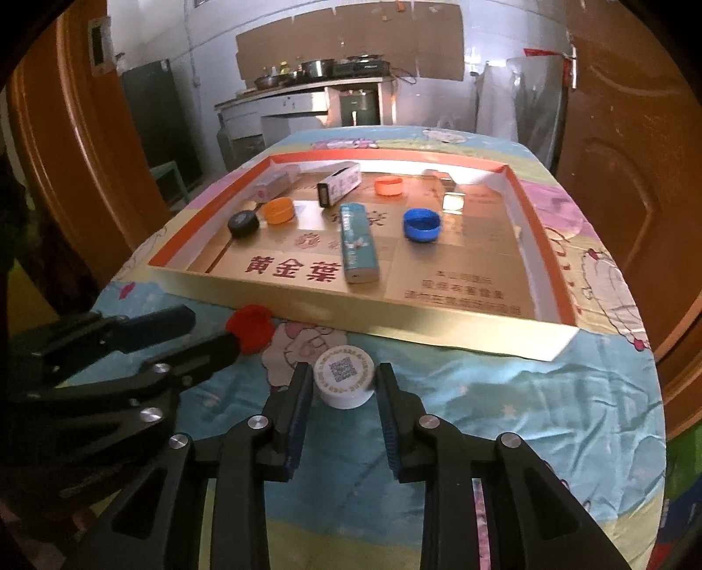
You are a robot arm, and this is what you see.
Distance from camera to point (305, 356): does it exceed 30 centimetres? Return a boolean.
false

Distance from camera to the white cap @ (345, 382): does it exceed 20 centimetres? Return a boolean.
false

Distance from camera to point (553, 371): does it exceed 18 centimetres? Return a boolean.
false

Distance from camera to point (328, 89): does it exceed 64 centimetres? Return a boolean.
true

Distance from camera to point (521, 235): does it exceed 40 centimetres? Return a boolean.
false

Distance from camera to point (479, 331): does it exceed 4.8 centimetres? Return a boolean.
true

